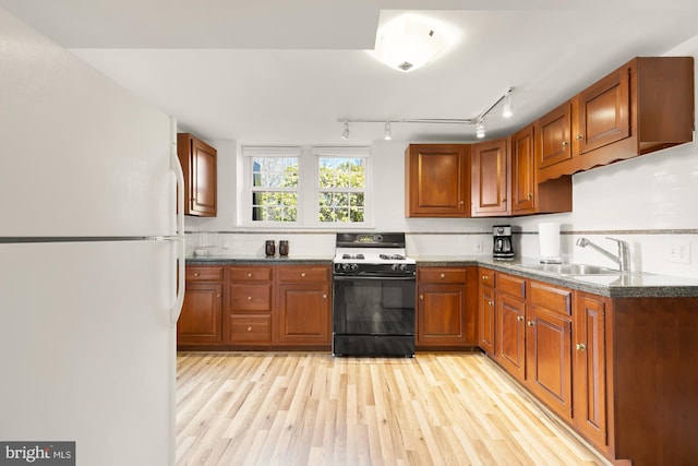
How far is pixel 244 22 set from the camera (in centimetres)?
143

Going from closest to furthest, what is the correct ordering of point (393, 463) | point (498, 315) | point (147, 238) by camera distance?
point (147, 238) < point (393, 463) < point (498, 315)

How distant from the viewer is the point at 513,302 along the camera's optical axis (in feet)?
8.63

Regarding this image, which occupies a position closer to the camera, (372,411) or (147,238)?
(147,238)

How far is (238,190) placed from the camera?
3961mm

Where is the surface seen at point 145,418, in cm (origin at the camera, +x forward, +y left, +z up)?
(103, 61, -56)

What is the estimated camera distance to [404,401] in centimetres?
237

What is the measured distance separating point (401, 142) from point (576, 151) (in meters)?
1.88

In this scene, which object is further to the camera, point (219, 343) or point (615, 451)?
point (219, 343)

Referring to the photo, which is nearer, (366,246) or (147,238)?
(147,238)

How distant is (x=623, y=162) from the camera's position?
231cm

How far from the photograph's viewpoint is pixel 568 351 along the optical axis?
76.8 inches

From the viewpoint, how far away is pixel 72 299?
0.76 meters

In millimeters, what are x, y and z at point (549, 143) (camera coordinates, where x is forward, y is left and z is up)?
(2680, -1565, 699)

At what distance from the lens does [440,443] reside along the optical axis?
1.88 metres

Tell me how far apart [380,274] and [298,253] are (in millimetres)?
1123

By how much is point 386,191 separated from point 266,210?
1.43 meters

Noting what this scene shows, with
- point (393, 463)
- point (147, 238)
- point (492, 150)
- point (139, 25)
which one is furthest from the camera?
point (492, 150)

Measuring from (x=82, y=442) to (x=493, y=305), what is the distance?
289 centimetres

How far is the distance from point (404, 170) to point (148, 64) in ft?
8.53

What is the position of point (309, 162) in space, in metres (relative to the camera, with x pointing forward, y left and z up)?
(4.04, 0.47, 0.84)

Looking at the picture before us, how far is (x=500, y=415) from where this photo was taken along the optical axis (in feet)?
7.16

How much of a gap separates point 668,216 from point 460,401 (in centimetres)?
170
